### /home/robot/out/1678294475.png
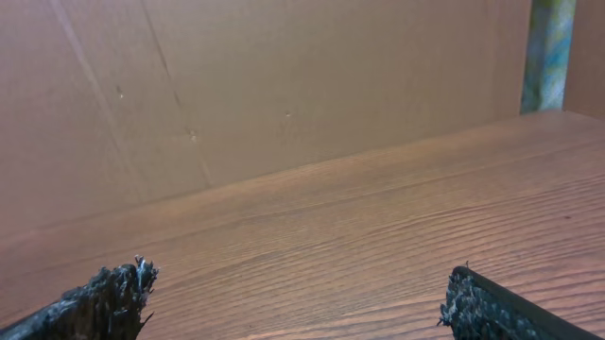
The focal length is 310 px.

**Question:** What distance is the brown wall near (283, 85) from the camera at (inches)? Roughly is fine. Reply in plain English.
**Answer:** The brown wall near (283, 85) sits about 23 in away.

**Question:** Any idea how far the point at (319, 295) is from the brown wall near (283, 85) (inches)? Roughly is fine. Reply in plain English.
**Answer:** It's about 15 in.

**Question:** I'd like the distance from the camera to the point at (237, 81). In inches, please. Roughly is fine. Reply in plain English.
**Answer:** 22 in.

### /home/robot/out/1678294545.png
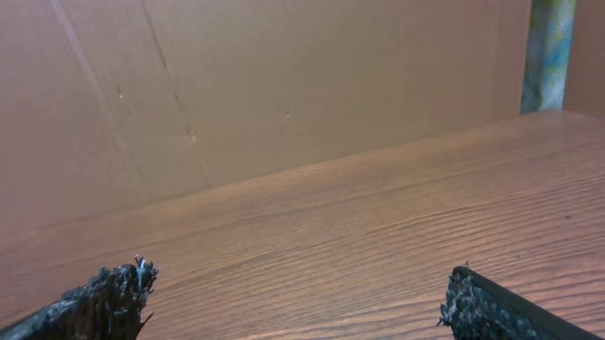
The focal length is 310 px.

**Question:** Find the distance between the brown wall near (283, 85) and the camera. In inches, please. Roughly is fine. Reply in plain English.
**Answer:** I'd say 23 in.

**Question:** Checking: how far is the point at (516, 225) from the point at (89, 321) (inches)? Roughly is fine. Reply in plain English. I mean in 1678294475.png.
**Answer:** 16 in or so.

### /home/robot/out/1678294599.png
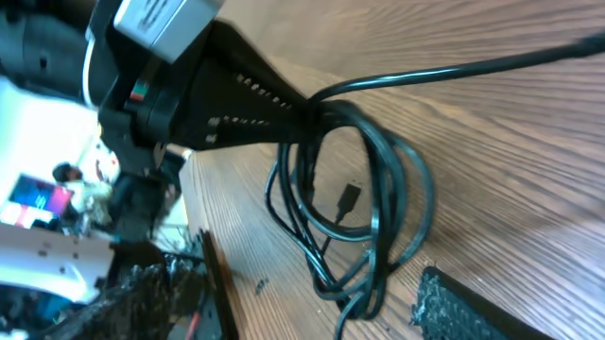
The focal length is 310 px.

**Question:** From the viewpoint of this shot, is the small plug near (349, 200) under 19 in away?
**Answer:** Yes.

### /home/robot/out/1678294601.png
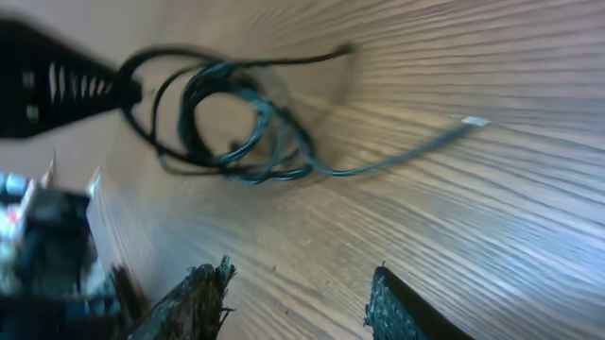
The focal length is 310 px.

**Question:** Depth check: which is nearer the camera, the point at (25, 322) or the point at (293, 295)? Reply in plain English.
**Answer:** Should be the point at (293, 295).

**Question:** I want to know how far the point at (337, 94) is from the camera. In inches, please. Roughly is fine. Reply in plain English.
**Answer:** Close to 12 in.

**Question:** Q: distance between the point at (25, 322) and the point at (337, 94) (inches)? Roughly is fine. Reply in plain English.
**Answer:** I'd say 17 in.

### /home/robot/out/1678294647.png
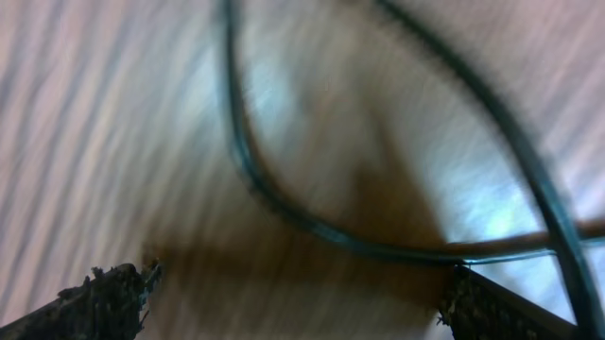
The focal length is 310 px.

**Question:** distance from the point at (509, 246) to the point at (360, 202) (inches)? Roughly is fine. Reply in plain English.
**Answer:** Straight line: 2 in.

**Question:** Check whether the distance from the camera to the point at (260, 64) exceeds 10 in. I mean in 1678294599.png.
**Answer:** No.

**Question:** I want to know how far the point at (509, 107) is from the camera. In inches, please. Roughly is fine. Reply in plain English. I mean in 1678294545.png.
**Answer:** Looks like 25 in.

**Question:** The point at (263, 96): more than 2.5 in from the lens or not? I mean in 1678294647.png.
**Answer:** Yes.

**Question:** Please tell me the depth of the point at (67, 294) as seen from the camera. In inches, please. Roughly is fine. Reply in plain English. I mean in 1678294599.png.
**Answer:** Its depth is about 14 in.

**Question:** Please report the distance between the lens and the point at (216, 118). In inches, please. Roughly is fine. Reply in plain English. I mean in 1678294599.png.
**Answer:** Around 6 in.

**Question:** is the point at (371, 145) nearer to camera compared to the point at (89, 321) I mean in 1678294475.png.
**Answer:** No.

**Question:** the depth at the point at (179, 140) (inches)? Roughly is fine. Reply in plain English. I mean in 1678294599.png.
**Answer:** Maybe 7 in.

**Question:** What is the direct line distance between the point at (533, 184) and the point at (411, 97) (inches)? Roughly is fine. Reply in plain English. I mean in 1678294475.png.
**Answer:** 11 in or so.

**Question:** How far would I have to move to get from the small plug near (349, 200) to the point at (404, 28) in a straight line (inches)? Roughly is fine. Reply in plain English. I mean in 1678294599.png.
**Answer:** Somewhere around 10 in.

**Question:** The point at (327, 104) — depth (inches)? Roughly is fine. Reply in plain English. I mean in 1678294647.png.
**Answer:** Depth: 3 in.

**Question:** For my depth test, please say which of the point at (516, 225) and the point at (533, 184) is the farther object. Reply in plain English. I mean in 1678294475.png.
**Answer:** The point at (533, 184), by depth.

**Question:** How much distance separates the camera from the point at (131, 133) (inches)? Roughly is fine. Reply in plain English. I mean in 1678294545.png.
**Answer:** It's roughly 23 in from the lens.

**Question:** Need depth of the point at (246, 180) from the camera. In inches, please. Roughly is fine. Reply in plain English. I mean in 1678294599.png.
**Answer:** Approximately 22 in.

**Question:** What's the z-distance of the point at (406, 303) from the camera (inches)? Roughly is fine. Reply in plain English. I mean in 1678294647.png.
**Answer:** Its depth is about 4 in.

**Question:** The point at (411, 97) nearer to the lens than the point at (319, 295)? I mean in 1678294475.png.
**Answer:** No.

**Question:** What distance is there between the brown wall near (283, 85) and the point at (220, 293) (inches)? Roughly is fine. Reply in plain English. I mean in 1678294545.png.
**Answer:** About 15 in, straight-line.

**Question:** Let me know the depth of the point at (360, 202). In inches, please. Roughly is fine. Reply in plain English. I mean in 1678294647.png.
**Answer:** Roughly 4 in from the viewpoint.

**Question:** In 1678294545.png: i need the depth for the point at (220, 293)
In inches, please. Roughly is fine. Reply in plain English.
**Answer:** About 14 in from the camera.

